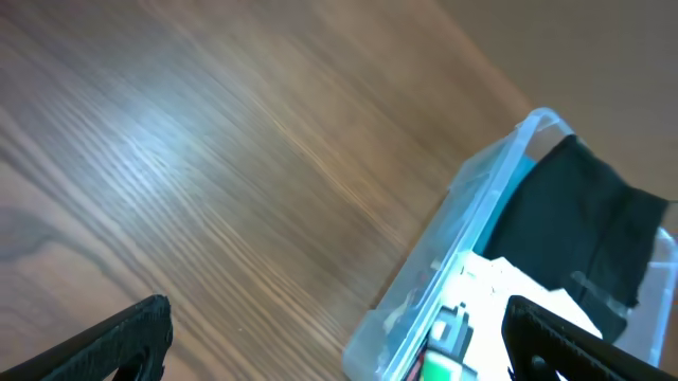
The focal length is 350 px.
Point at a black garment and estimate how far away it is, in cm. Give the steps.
Position in the image: (577, 223)
Edges: (518, 188), (643, 275)
Size in pixels = √((643 - 518)² + (275 - 188)²) = 152 px
Real size ≈ 16.3 cm
Distance = focal length × real size / size in pixels = 350 × 16.3 / 152 = 37.5 cm
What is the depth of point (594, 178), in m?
0.389
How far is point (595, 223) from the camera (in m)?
0.390
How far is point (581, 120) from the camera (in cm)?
57.4
